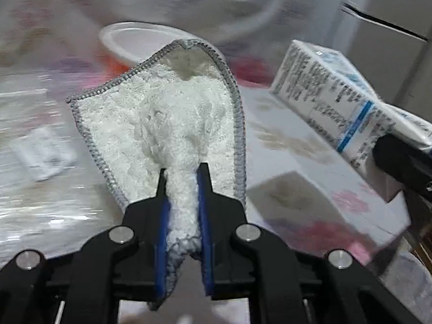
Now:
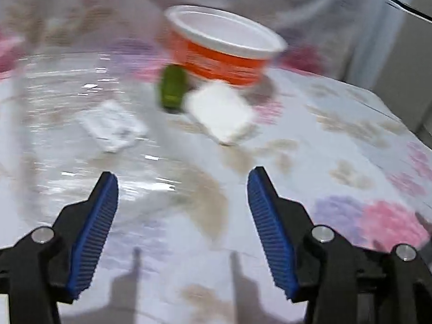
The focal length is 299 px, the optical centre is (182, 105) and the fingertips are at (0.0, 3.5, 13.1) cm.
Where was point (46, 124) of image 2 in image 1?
out of view
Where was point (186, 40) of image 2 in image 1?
[116, 61]
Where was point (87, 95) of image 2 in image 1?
[25, 120]
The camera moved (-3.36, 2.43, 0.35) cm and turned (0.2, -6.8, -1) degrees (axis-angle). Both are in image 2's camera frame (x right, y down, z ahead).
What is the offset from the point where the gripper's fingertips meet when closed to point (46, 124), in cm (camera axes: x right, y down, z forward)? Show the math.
In image 1: out of view, so can't triangulate
Depth: about 25.7 cm
Right of the camera: about -12.6 cm
Down from the camera: about 1.7 cm
From the fingertips = (right, down, depth) - fingertips = (-12.6, 1.7, 25.7) - (0.0, 3.5, 13.1) = (-12.6, -1.8, 12.6) cm
Would the fingertips close on that exact spot? no
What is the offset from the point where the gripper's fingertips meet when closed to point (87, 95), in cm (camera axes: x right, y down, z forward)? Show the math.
In image 1: (25, 120)
Lens distortion: large, but it mostly cancels out here
With the camera's turn undone = (25, 120) rotated by (-0.2, 6.8, 1) degrees = (68, 118)
Parallax in y = 118 - 95 = 23 px
Pixels from centre = 118 - 105 = 13 px
Depth = (focal length * move down - pixels from centre * move ahead) / parallax = (299 * 2.43 - 13 * 0.35) / 23 = (726.57 - 4.55) / 23 = 722.02 / 23 = 31.4 cm
Right of the camera: about -10.3 cm
Down from the camera: about -1.1 cm
From the fingertips = (right, down, depth) - fingertips = (-10.3, -1.1, 31.4) - (0.0, 3.5, 13.1) = (-10.3, -4.6, 18.3) cm
Would the fingertips close on that exact spot? no
